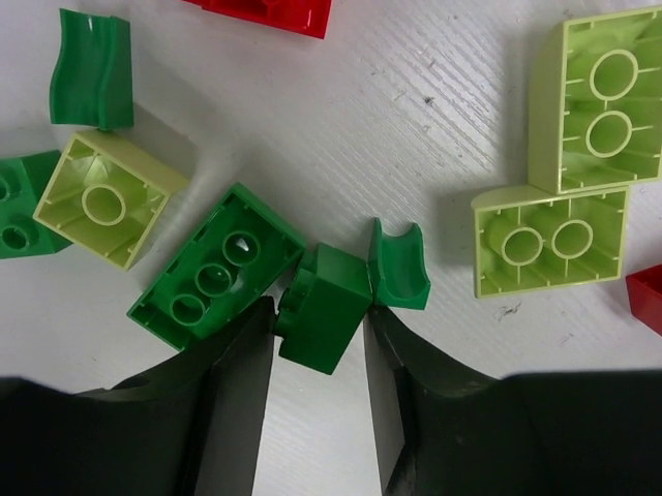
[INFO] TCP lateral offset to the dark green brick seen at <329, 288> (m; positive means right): 0.004
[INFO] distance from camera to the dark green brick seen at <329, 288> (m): 0.127
